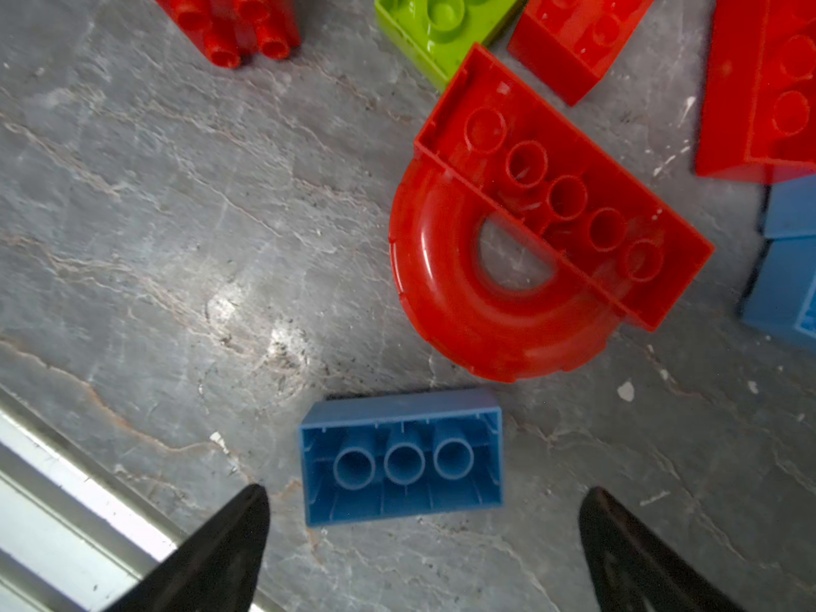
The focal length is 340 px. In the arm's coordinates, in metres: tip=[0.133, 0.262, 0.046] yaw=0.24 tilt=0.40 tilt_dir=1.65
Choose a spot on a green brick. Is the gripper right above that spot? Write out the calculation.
Green brick: pixel (436, 28)
Spot straight below the gripper: (421, 468)
Offset right in the image ≈ 0.005 m
Offset up in the image ≈ 0.131 m
Image right, in the arm's axes = (cos(yaw), sin(yaw)) = (cos(0.24), sin(0.24)) = (0.971, 0.238)
Image up, in the arm's axes = (-sin(yaw), cos(yaw)) = (-0.238, 0.971)
Move = offset right × image right + offset up × image up = 0.005 × (0.971, 0.238) + 0.131 × (-0.238, 0.971) = (-0.026, 0.128) m
Target = tip + move = (0.133, 0.262) + (-0.026, 0.128) = (0.107, 0.390) m
Length of the move = √((-0.026)² + 0.128²) = 0.131 m
Lined up (within 0.02 m)? 0.131 ≥ 0.02, so no
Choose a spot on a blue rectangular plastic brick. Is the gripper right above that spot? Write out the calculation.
Blue rectangular plastic brick: pixel (399, 455)
Spot straight below the gripper: (421, 468)
Offset right in the image ≈ -0.008 m
Offset up in the image ≈ 0.003 m
Image right, in the arm's axes = (cos(yaw), sin(yaw)) = (cos(0.24), sin(0.24)) = (0.971, 0.238)
Image up, in the arm's axes = (-sin(yaw), cos(yaw)) = (-0.238, 0.971)
Move = offset right × image right + offset up × image up = -0.008 × (0.971, 0.238) + 0.003 × (-0.238, 0.971) = (-0.008, 0.001) m
Target = tip + move = (0.133, 0.262) + (-0.008, 0.001) = (0.125, 0.263) m
Length of the move = √((-0.008)² + 0.001²) = 0.008 m
Lined up (within 0.02 m)? 0.008 < 0.02, so yes
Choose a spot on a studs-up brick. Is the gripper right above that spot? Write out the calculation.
Studs-up brick: pixel (232, 28)
Spot straight below the gripper: (421, 468)
Offset right in the image ≈ -0.055 m
Offset up in the image ≈ 0.127 m
Image right, in the arm's axes = (cos(yaw), sin(yaw)) = (cos(0.24), sin(0.24)) = (0.971, 0.238)
Image up, in the arm's axes = (-sin(yaw), cos(yaw)) = (-0.238, 0.971)
Move = offset right × image right + offset up × image up = -0.055 × (0.971, 0.238) + 0.127 × (-0.238, 0.971) = (-0.084, 0.110) m
Target = tip + move = (0.133, 0.262) + (-0.084, 0.110) = (0.049, 0.372) m
Length of the move = √((-0.084)² + 0.110²) = 0.138 m
Lined up (within 0.02 m)? 0.138 ≥ 0.02, so no
